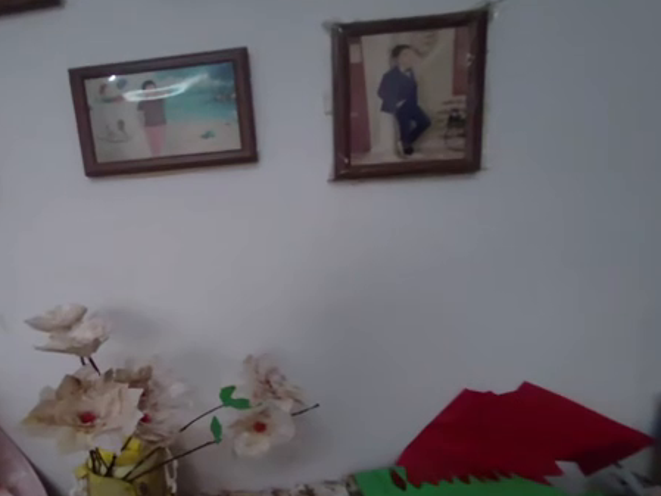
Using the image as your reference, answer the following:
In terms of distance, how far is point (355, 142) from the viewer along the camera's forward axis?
56.8 centimetres

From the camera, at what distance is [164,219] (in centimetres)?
53.5

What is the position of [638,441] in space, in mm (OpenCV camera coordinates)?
(360, 315, 618)

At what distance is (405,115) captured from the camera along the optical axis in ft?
1.891

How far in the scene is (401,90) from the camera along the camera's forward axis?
0.576 m

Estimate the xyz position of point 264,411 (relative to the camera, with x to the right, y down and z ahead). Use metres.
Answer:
(-0.062, 0.216, 0.431)

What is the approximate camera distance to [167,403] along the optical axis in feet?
1.060

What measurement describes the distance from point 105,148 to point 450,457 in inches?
25.68

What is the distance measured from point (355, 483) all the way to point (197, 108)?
2.035 ft

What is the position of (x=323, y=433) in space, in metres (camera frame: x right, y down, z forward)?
(-0.005, 0.314, 0.560)

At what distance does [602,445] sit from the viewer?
616 millimetres

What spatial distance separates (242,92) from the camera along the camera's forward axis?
55.7cm

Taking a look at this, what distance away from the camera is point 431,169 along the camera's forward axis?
1.919 ft

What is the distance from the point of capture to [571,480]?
23.89 inches

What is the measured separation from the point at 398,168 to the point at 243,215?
0.180 m
